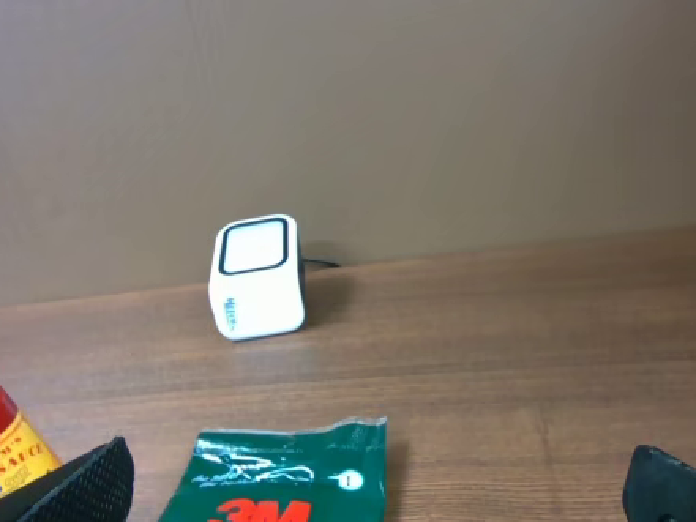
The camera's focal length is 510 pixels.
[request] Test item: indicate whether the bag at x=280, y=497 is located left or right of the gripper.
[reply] left
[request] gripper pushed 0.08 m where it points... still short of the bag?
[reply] yes
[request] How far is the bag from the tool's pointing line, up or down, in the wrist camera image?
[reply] 0.17 m down
